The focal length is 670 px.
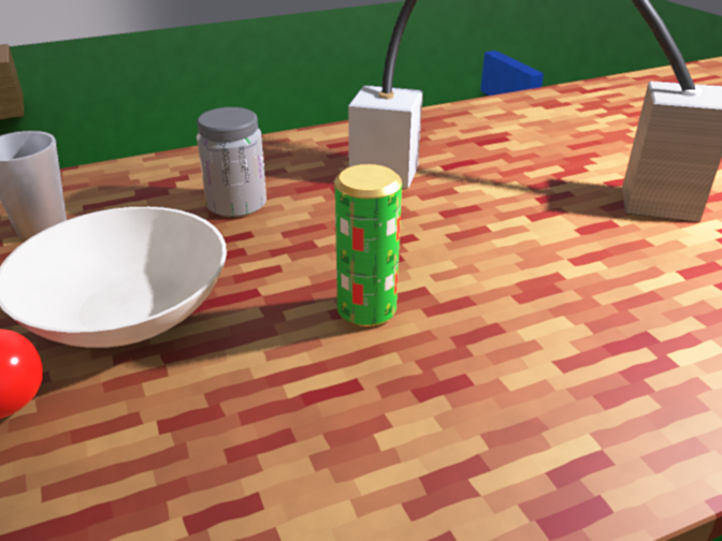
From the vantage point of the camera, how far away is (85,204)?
30.35 inches

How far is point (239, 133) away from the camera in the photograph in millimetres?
691

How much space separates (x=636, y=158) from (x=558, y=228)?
4.46 inches

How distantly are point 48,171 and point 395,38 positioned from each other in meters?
0.407

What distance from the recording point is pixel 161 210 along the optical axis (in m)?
0.653

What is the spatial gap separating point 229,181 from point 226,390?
0.890 feet

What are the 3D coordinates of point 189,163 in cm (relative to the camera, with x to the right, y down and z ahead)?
(-22.2, -13.8, 86.1)

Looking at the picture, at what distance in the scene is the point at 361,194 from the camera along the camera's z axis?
513 millimetres

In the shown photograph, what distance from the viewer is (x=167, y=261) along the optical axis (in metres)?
0.648

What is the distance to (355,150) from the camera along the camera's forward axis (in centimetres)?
79.1

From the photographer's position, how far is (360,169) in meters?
0.543

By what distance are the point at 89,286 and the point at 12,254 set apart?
0.073 m

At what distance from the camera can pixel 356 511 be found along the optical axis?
1.422 ft

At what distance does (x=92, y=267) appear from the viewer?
0.638 meters

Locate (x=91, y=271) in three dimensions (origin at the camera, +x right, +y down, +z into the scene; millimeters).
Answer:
(-259, 1, 636)

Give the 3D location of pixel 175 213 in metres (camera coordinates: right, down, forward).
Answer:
(-0.181, -0.056, 0.649)
